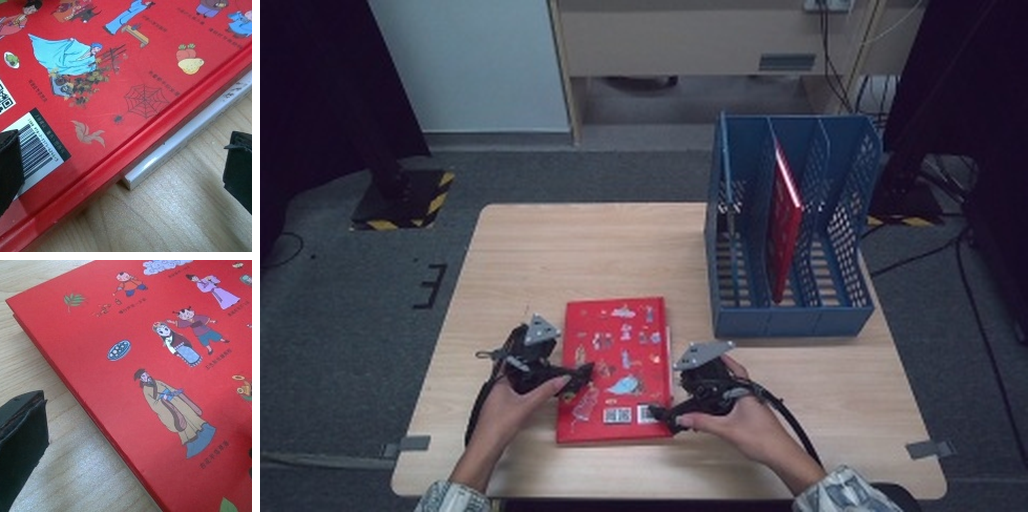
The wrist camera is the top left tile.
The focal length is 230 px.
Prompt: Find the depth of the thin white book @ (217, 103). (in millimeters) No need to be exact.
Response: 121

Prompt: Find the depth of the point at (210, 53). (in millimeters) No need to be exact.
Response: 120

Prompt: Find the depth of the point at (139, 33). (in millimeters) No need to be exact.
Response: 129

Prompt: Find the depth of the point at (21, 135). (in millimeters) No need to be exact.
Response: 95

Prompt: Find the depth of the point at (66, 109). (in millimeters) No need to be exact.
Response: 98

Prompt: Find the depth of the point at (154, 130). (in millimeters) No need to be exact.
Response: 103

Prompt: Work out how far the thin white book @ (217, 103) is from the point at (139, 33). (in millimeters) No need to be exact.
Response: 57

